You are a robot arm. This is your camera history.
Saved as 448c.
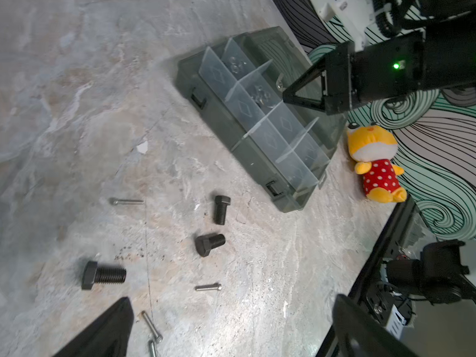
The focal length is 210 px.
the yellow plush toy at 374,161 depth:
51 cm
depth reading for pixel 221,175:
35 cm
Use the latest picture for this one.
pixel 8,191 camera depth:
22 cm
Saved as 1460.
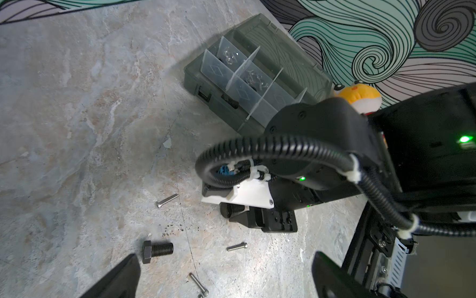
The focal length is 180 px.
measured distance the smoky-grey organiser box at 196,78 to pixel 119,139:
17 cm
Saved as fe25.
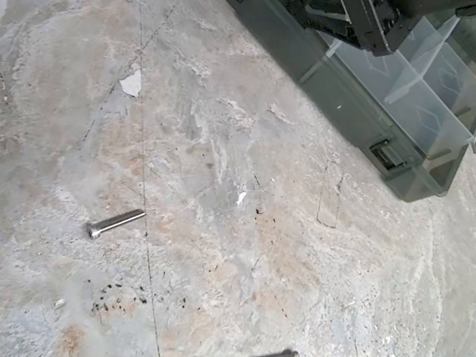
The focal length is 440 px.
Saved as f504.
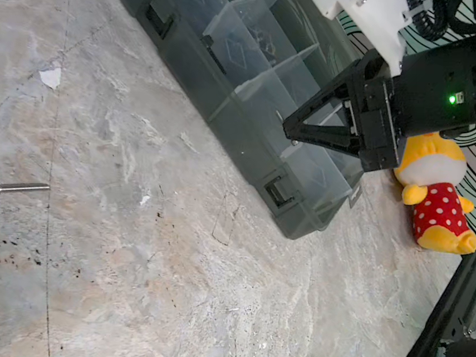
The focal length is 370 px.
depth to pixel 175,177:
34 cm
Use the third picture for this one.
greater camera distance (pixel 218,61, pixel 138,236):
pixel 218,61
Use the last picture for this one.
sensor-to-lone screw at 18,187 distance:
25 cm
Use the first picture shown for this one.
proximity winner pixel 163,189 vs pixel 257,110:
pixel 163,189
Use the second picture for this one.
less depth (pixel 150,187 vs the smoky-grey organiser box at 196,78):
pixel 150,187
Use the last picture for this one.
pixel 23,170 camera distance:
26 cm
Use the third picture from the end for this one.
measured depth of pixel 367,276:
39 cm
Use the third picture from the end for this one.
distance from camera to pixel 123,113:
31 cm
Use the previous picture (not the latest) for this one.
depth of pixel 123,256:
29 cm
